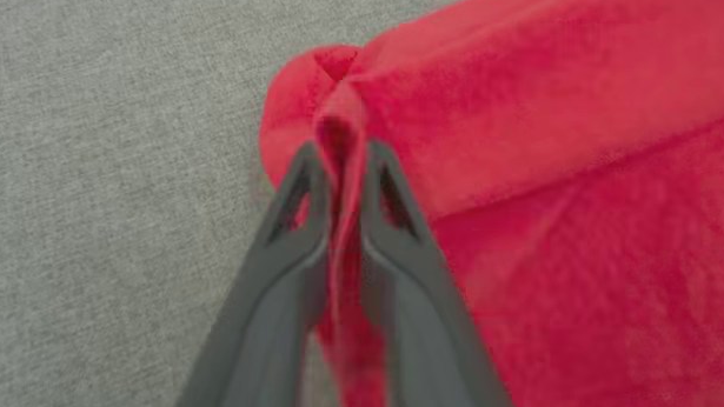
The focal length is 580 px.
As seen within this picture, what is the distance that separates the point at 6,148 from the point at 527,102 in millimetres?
129

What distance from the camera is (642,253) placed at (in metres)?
0.130

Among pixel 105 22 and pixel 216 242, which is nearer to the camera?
pixel 216 242

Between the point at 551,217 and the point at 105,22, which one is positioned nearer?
the point at 551,217

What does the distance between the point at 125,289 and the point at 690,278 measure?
0.119m

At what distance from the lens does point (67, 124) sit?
0.146 meters

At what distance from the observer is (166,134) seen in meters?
0.146

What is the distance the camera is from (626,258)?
5.11 inches

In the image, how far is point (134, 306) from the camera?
12.4 centimetres

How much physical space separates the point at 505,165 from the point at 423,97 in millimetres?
24

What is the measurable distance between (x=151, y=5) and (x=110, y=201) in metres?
0.071

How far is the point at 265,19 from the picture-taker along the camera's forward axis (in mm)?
170

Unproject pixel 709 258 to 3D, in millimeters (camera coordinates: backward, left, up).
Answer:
(-127, -73, -11)

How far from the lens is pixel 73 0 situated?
17.0cm

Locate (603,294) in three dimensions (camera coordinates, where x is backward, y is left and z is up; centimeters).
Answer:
(-12.8, -5.1, -1.9)

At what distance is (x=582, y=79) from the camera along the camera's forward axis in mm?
135

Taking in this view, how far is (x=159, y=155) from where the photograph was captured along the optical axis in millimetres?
143

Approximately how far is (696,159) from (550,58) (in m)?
0.042

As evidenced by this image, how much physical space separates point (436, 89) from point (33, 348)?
0.101 m

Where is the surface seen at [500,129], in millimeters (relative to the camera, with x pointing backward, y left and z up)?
(-132, -31, 17)
